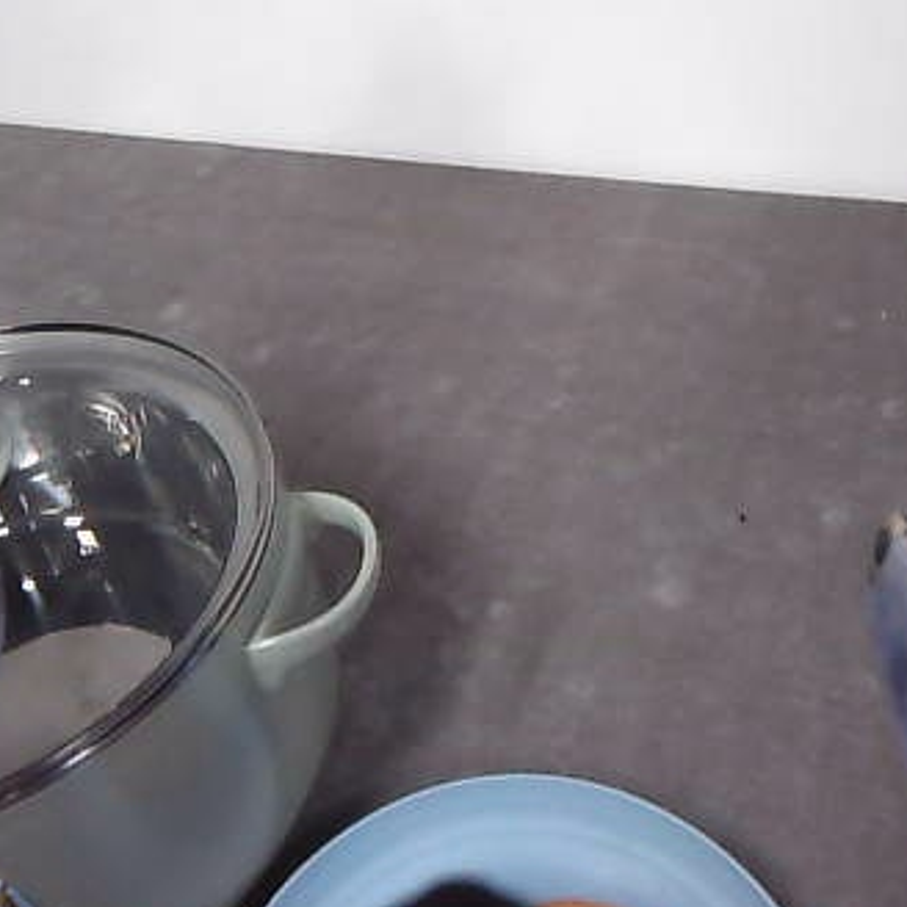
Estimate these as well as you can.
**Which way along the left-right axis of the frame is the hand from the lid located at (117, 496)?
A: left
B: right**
B

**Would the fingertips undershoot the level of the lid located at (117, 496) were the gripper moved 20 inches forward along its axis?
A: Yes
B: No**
B

